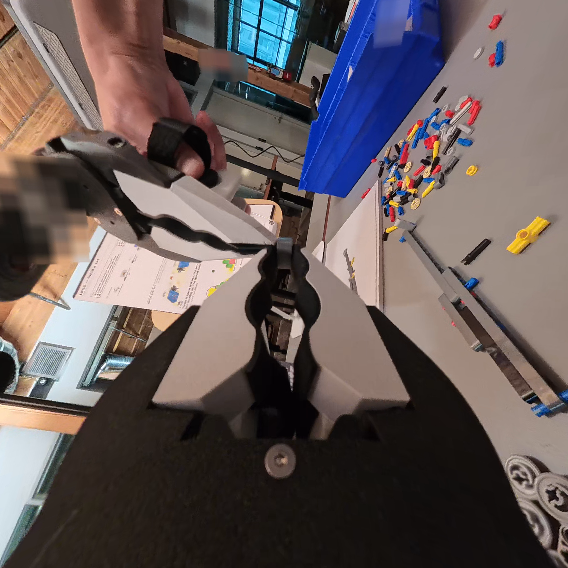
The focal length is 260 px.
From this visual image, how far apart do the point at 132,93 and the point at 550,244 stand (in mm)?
280

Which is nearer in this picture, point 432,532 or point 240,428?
point 432,532

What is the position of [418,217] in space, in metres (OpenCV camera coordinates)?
(0.150, -0.075, 0.284)

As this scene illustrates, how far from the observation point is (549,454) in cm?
12.9

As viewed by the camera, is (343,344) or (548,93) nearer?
(343,344)

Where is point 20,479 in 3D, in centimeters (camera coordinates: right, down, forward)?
(-287.4, 212.9, 280.5)

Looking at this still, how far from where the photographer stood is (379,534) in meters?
0.041

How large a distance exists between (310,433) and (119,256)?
26.95 inches

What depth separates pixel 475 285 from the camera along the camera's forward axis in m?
0.192

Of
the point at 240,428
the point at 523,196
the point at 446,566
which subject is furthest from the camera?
the point at 523,196

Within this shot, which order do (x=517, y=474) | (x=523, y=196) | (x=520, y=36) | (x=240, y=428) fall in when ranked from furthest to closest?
(x=520, y=36) → (x=523, y=196) → (x=517, y=474) → (x=240, y=428)

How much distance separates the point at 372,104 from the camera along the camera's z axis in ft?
1.173

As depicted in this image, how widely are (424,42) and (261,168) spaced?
61.6 cm

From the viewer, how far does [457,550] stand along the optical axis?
0.129 ft

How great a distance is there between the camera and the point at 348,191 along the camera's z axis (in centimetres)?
52.6

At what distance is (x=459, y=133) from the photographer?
0.252m

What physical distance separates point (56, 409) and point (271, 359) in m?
1.729

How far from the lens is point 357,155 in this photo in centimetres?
44.3

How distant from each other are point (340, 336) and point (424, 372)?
0.025 m

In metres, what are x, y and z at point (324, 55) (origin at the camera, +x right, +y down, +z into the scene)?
(0.700, -3.957, 4.396)

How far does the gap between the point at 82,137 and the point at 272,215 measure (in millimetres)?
455

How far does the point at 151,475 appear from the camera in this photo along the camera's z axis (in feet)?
0.157

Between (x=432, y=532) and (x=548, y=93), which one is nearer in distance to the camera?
(x=432, y=532)
